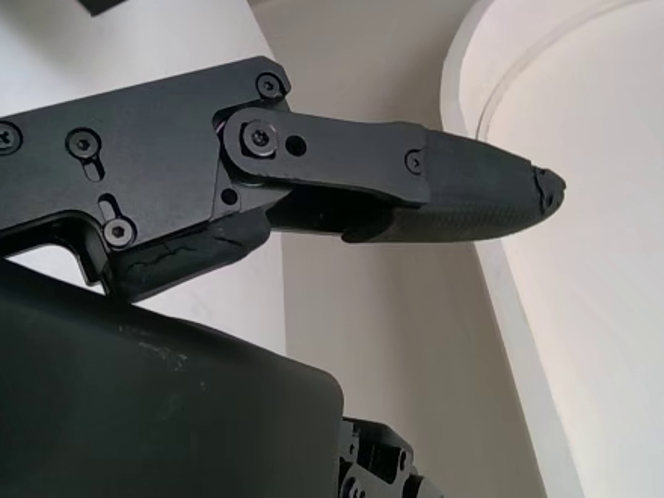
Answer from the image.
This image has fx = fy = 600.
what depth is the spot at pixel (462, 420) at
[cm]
69.8 centimetres

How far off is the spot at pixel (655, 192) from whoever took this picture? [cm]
73.3 centimetres

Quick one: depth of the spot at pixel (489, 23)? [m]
0.825 metres

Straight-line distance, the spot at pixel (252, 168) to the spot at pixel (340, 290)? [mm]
746 millimetres

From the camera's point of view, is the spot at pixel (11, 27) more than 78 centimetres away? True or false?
false

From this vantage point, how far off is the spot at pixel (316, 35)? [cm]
107.7 centimetres

